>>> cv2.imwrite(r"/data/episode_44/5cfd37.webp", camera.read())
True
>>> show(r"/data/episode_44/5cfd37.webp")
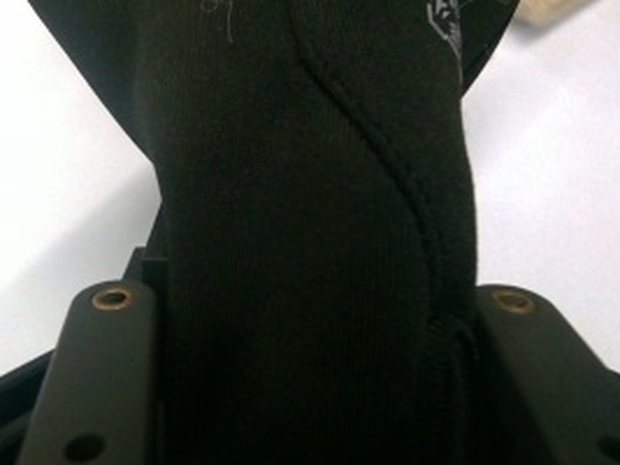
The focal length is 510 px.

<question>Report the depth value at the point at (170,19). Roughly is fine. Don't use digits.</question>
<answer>seven centimetres</answer>
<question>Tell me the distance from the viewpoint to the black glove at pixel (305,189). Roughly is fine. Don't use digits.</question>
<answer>seven centimetres</answer>
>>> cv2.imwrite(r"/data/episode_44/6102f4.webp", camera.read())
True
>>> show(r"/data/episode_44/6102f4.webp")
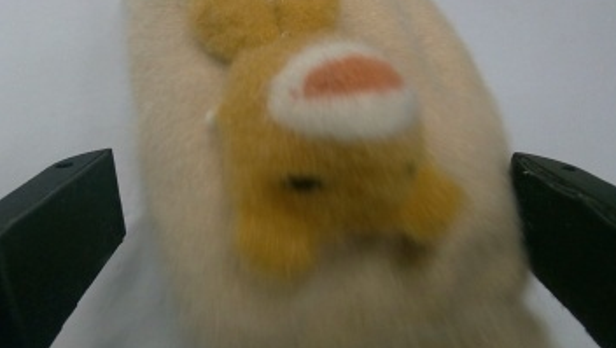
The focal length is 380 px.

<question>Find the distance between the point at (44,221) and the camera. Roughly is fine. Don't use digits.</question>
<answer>six centimetres</answer>
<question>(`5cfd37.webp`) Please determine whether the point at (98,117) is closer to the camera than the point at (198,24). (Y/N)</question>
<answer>N</answer>
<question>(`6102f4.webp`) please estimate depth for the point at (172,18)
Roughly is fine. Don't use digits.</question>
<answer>eleven centimetres</answer>
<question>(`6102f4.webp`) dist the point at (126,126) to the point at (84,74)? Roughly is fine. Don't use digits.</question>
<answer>three centimetres</answer>
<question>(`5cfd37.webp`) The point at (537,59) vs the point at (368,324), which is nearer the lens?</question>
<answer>the point at (368,324)</answer>
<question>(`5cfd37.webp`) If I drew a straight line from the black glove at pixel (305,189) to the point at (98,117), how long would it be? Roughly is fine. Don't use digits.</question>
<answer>fourteen centimetres</answer>
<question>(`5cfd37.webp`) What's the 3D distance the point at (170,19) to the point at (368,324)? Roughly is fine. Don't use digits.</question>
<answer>five centimetres</answer>
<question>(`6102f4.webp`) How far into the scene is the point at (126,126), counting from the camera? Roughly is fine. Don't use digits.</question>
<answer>eleven centimetres</answer>
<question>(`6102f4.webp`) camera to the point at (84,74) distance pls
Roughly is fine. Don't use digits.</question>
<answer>twelve centimetres</answer>
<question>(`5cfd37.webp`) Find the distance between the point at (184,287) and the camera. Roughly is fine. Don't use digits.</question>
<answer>seven centimetres</answer>
